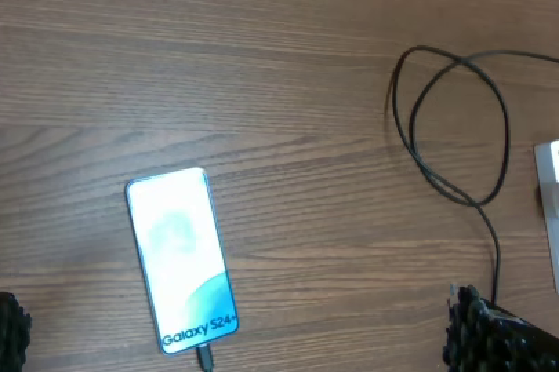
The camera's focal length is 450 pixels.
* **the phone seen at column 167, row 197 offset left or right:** Left by 2.7 inches.
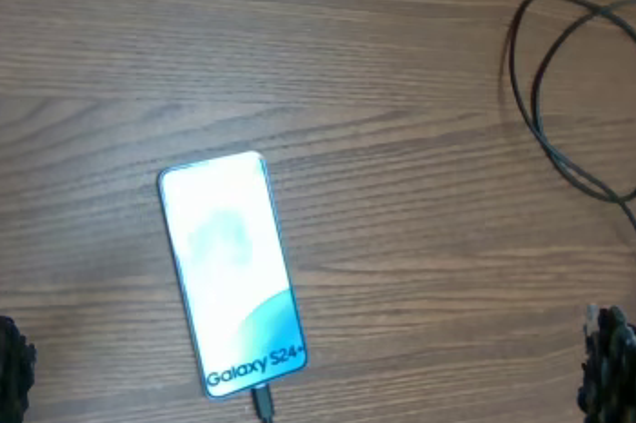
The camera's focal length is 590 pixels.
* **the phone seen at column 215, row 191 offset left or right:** Left by 2.7 inches.
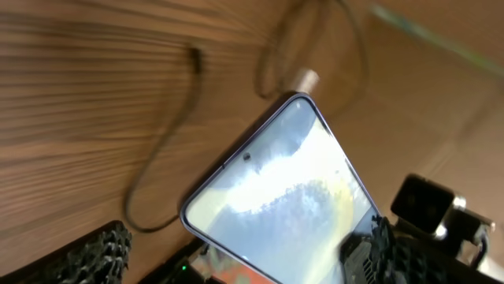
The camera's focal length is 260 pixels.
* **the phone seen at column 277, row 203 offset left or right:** Right by 0.5 inches.
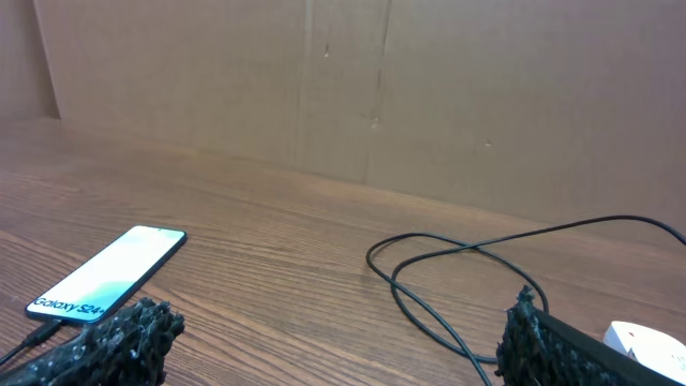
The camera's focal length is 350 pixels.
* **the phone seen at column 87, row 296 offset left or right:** Left by 9.7 inches.
